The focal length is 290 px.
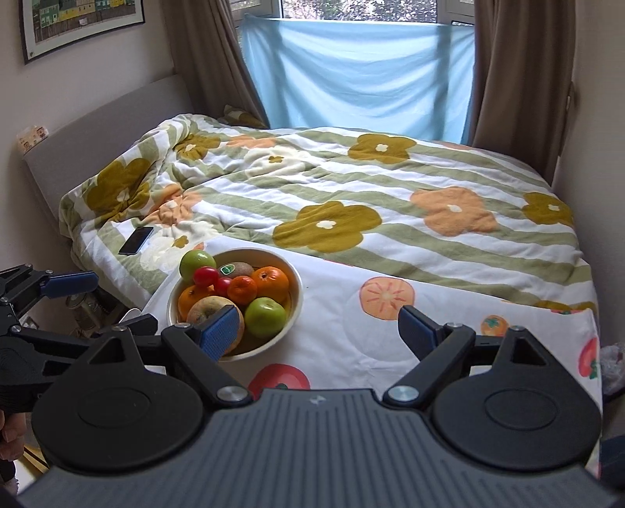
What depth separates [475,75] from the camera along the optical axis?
3.567ft

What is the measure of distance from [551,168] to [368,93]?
1.061 m

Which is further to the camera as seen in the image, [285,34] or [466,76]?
[285,34]

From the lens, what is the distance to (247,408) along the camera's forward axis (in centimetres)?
5.2

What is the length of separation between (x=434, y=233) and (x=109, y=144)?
1405 mm

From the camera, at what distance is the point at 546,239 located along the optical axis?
2.245 feet

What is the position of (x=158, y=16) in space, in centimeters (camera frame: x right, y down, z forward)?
(-94.2, -134.1, 115.5)

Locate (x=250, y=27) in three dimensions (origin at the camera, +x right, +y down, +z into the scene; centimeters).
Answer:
(-37.6, -124.1, 133.0)

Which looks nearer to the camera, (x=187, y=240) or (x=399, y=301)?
(x=399, y=301)

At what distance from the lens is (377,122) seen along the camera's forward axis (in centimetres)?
151.5

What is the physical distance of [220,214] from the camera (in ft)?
3.056

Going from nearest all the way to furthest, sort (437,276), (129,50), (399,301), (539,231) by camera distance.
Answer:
(399,301) < (437,276) < (539,231) < (129,50)

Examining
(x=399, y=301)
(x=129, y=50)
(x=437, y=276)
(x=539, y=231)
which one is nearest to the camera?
(x=399, y=301)

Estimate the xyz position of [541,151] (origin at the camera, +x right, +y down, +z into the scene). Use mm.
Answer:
(1144, -451, 1092)

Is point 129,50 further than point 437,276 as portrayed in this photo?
Yes

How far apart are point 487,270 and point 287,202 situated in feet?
2.119

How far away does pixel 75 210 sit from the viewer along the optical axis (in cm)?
81.4

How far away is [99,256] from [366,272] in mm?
858

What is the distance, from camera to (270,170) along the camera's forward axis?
110.6 centimetres

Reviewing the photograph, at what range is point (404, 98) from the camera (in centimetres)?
138.8

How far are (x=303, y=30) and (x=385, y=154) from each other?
88.8cm

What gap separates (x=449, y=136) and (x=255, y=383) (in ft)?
5.170

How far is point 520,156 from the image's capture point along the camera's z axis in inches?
46.39
